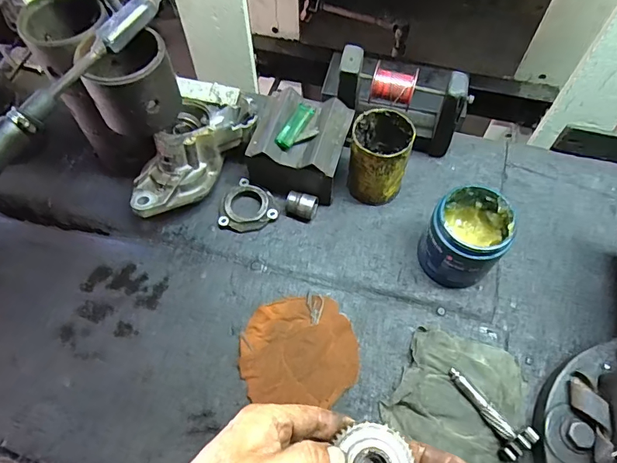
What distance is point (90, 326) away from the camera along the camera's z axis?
0.556 m

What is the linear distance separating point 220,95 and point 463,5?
5.225ft

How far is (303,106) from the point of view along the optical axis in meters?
0.596

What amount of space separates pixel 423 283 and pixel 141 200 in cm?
37.8

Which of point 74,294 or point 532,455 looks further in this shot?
point 74,294

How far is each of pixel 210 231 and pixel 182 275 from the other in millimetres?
71

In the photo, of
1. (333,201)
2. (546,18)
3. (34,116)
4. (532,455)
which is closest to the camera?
(34,116)

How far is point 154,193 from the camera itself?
0.575 metres

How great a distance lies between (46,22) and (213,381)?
0.450 m

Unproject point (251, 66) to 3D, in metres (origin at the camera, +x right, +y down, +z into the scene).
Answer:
(-0.107, -0.312, 0.833)

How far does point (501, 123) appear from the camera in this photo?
1.152 metres

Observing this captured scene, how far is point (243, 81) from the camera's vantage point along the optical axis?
0.869 meters

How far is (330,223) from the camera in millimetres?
608

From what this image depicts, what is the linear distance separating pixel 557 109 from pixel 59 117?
782mm

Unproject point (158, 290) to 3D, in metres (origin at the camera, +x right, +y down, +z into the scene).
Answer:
(-0.194, 0.077, 0.570)

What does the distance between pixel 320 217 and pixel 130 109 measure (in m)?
0.277

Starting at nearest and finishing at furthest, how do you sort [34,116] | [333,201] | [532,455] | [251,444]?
[251,444] < [34,116] < [532,455] < [333,201]

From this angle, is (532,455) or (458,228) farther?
(458,228)

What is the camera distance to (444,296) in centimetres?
55.8

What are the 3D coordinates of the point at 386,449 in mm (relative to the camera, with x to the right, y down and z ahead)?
(53, 150, 303)

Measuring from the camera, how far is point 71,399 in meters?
0.512

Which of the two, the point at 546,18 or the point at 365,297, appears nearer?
the point at 365,297

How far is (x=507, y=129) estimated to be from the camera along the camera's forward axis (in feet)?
3.791
